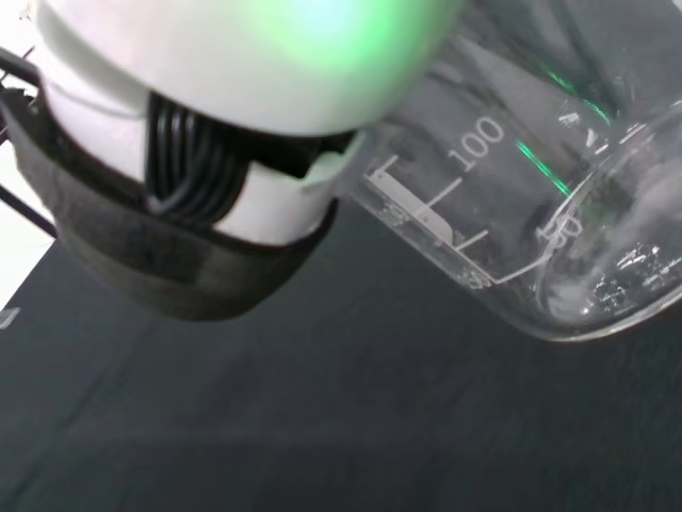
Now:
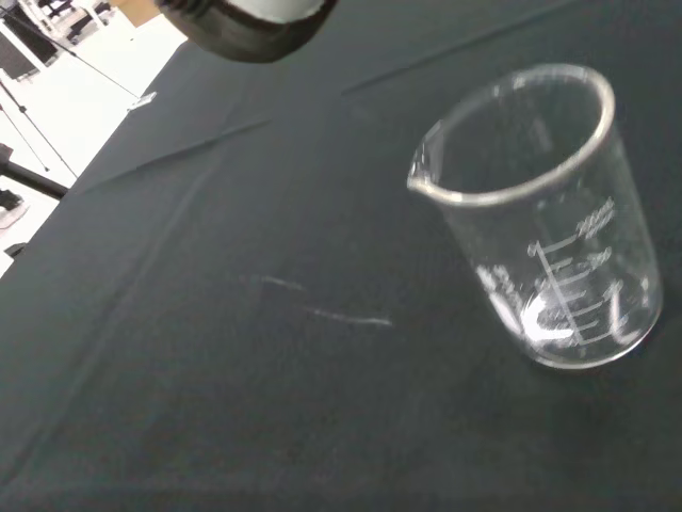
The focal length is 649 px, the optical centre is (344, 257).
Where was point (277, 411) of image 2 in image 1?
[376, 346]
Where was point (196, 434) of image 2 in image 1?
[275, 373]
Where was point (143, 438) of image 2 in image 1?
[213, 378]
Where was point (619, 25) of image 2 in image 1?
out of view
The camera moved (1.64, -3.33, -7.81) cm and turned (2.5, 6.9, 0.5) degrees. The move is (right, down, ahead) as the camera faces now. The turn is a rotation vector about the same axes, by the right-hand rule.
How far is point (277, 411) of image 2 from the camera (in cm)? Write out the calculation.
Same point in image 1: (376, 346)
Lens distortion: small
Without the rotation = (376, 346) rotated by (-2.5, -6.9, -0.5) degrees = (299, 375)
Shift in y = 375 - 411 = -36 px
Pixels from centre = 375 - 257 = 118 px
Depth = (focal length * move down - pixels from centre * move ahead) / shift = (649 * (-3.33) - 118 * (-7.81)) / (-36) = (-2161.17 - (-921.58)) / (-36) = -1239.59 / (-36) = 34.4 cm
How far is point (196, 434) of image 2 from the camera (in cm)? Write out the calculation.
Same point in image 1: (275, 373)
Lens distortion: small
Without the rotation = (275, 373) rotated by (-2.5, -6.9, -0.5) degrees = (195, 406)
Shift in y = 406 - 434 = -28 px
Pixels from centre = 406 - 257 = 149 px
Depth = (focal length * move down - pixels from centre * move ahead) / shift = (649 * (-3.33) - 149 * (-7.81)) / (-28) = (-2161.17 - (-1163.69)) / (-28) = -997.48 / (-28) = 35.6 cm
